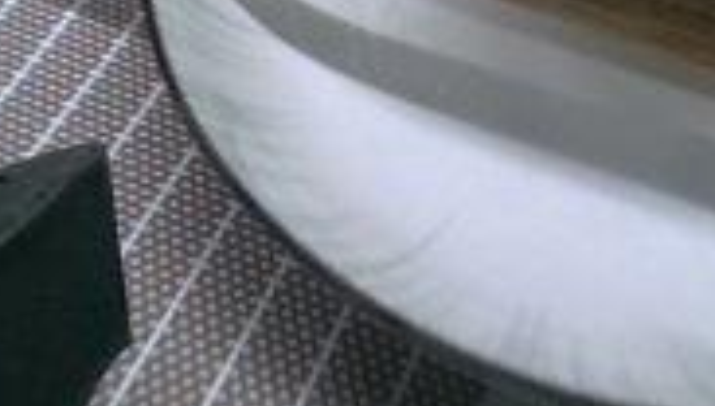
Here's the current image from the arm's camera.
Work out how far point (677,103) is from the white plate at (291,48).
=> 6.9cm.
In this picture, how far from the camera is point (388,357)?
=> 13.4cm.
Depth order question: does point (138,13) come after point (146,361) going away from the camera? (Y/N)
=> Y.
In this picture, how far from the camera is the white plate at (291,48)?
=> 15.1cm.
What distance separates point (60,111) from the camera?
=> 16.1cm.
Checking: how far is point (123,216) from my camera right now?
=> 14.9cm.
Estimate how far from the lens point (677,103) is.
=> 14.4cm.
